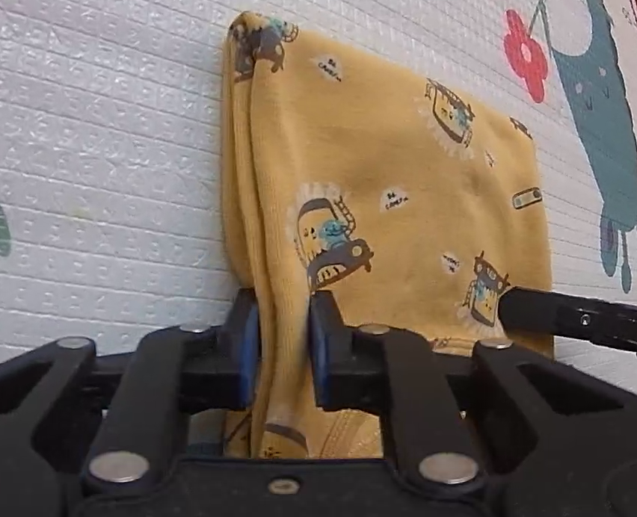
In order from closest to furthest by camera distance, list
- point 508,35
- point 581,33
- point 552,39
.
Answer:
point 508,35
point 552,39
point 581,33

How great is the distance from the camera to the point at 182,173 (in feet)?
0.52

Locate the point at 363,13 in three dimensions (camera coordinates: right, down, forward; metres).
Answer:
(0.020, -0.104, 0.221)

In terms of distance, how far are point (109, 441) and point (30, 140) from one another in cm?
9.7

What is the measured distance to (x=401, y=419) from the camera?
0.07 meters

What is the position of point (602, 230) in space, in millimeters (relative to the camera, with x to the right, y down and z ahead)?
(209, -14, 373)

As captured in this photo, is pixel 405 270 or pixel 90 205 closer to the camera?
pixel 90 205

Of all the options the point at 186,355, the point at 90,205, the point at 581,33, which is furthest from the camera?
the point at 581,33

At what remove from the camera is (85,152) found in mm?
140

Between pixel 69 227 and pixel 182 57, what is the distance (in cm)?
6.6

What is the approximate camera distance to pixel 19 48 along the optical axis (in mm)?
127

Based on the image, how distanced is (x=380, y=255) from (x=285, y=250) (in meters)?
0.04

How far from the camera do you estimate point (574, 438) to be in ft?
0.22

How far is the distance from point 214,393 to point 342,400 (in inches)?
1.00

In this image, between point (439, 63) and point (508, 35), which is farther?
point (508, 35)

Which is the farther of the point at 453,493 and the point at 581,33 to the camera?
the point at 581,33

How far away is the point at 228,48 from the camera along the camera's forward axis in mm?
171

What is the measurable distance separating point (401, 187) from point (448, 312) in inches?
2.11

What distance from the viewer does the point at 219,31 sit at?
0.17 m

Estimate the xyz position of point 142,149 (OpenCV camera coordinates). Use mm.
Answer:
(-50, -31, 151)

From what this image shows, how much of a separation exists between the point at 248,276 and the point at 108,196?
0.05 metres

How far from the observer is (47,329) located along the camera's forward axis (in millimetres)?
130

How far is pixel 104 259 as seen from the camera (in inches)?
5.59
